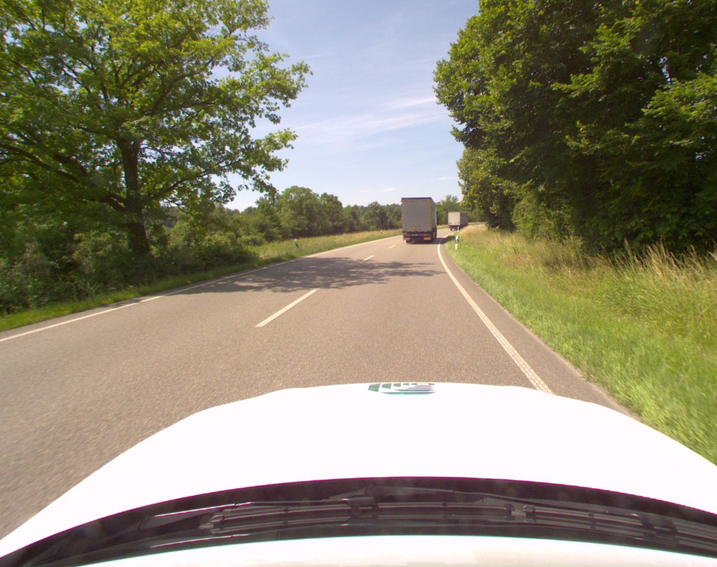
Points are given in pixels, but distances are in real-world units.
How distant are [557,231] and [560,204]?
4.20 feet

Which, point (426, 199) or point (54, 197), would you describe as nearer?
point (54, 197)

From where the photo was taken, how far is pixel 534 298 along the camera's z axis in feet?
26.2

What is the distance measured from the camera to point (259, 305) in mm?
8630

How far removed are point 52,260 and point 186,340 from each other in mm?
49156

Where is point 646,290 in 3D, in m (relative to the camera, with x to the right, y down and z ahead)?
(4.85, 0.13, 6.57)

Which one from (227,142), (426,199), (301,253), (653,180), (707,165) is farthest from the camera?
(426,199)

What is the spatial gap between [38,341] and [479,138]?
11678 mm

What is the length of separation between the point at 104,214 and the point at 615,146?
51.6ft

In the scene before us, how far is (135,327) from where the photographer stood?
712 cm

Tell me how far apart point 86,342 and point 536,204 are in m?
19.7

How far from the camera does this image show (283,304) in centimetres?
860

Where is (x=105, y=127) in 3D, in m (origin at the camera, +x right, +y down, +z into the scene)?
(-7.11, -4.39, 11.87)

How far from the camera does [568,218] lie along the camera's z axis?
53.5 feet

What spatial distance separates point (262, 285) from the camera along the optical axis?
38.7ft

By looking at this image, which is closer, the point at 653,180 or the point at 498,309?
the point at 498,309

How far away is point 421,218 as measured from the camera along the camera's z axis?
33722mm

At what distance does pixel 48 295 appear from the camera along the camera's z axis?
449 inches

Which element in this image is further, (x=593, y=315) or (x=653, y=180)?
(x=653, y=180)

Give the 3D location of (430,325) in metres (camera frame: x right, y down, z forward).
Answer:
(1.15, 0.63, 6.48)

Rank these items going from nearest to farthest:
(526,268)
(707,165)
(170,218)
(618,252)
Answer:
(707,165) < (618,252) < (526,268) < (170,218)

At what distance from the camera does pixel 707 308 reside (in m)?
5.30

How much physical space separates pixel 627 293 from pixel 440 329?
149 inches
